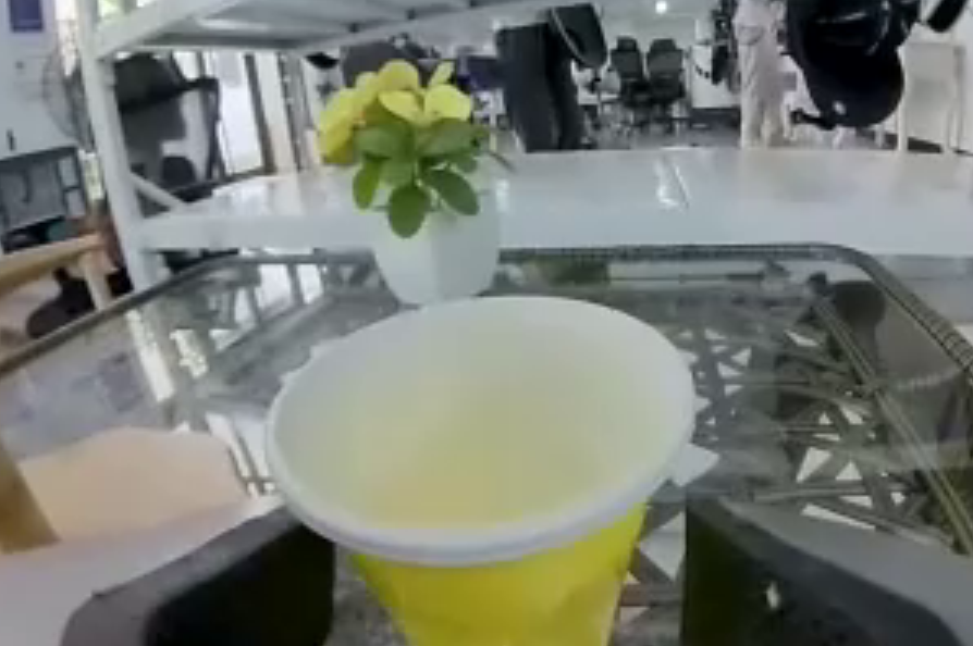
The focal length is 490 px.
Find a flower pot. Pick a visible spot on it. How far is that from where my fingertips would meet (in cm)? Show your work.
Where the fingertips would meet: pixel (464, 495), depth ~ 10.7 cm
Flower pot: pixel (452, 259), depth ~ 30.0 cm
Forward = object depth - fingertip depth = 30.0 - 10.7 = 19.3 cm
Right of the fingertips ~ -1.9 cm
Down from the fingertips ~ -5.6 cm
Distance = sqrt(forward**2 + right**2 + down**2) = sqrt(19.3**2 + (-1.9)**2 + (-5.6)**2) = 20.2 cm
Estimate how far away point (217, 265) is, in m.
0.496
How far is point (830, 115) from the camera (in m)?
0.417
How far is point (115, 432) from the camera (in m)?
0.188
